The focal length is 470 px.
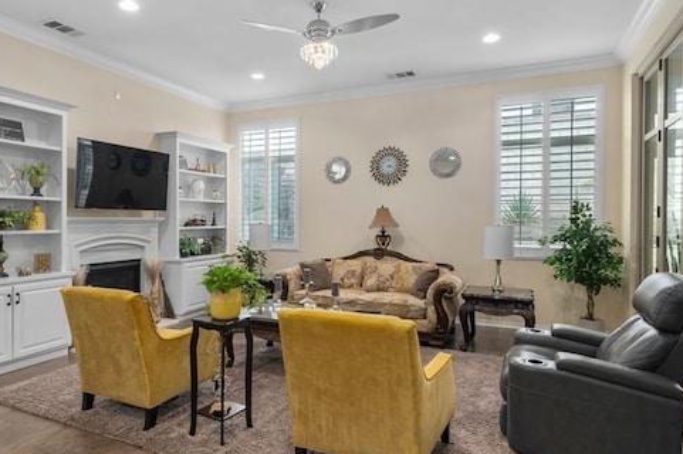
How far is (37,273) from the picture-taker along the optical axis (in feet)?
14.4

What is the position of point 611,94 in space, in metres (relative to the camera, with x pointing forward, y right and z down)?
(5.67, 3.10, -1.54)

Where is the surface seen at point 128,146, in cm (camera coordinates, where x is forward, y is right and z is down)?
(549, -260, -98)

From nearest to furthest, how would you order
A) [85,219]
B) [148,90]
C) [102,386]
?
[102,386]
[85,219]
[148,90]

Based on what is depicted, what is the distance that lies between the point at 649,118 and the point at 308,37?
3.46m

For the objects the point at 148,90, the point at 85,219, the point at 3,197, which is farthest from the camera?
the point at 148,90

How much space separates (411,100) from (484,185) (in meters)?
1.53

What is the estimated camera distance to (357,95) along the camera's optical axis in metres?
6.77

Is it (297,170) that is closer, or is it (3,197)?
(3,197)

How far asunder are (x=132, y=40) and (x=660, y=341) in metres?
5.18

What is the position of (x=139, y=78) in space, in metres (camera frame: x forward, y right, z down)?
(5.83, -2.61, -1.92)

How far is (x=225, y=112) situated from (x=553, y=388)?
6.41m

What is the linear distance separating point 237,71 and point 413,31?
2.34 meters

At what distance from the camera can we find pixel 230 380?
390 cm

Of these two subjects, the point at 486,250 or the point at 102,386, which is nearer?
the point at 102,386

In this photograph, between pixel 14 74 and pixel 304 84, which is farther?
pixel 304 84

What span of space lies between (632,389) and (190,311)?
510 centimetres

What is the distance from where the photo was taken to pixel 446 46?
5.16 m

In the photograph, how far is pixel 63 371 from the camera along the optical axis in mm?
3966

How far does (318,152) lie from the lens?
277 inches

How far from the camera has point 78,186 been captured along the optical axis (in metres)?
4.79

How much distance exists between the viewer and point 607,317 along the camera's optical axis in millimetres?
5692

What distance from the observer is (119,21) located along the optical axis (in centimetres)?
432
